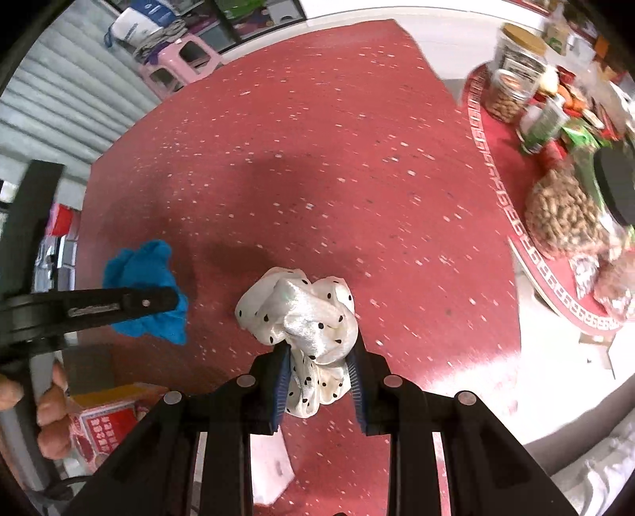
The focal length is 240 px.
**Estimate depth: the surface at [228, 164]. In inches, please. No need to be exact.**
10 in or so.

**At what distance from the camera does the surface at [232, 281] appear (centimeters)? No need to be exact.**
Close to 23 cm.

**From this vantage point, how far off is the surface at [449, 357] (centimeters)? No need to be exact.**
It's roughly 17 cm from the lens.

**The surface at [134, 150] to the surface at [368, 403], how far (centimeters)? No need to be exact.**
I get 53 cm.

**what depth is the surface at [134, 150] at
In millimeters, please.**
It's about 323 mm away.

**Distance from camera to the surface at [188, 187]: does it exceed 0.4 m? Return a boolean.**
false

